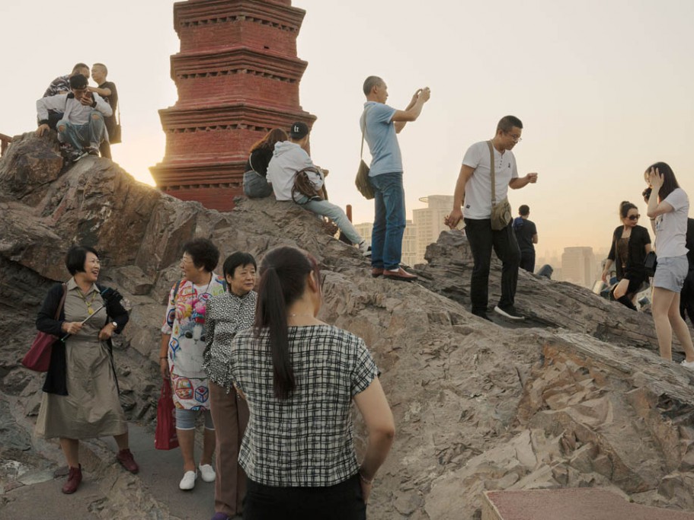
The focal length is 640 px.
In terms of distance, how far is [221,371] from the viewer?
4.32m

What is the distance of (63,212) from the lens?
8023 mm

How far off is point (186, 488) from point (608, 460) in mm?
3110

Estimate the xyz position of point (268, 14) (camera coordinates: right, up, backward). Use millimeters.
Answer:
(-1494, 4676, -12279)

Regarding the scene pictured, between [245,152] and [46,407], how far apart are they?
743 centimetres

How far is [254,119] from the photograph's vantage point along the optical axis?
11.7m

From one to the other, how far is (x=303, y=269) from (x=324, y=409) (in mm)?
507

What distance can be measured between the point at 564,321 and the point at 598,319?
24.0 inches

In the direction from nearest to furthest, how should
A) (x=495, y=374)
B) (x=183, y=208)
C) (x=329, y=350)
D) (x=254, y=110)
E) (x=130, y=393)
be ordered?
1. (x=329, y=350)
2. (x=495, y=374)
3. (x=130, y=393)
4. (x=183, y=208)
5. (x=254, y=110)

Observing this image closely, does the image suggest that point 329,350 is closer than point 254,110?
Yes

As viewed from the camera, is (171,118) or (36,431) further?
(171,118)

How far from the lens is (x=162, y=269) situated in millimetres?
7966

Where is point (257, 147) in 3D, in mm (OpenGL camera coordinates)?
(-1153, 1460, -8346)

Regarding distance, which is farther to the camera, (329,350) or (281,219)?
(281,219)

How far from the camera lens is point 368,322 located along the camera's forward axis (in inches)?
222

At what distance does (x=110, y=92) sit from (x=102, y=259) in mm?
2783

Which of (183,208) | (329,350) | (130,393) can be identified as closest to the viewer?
(329,350)

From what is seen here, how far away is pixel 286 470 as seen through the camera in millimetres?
2303

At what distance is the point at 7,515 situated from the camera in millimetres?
4950

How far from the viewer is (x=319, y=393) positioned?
2273mm

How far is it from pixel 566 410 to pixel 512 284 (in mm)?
2701

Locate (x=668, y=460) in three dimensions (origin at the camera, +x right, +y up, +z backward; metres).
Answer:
(1.76, -1.10, -3.46)

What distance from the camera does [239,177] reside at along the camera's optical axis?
38.0ft
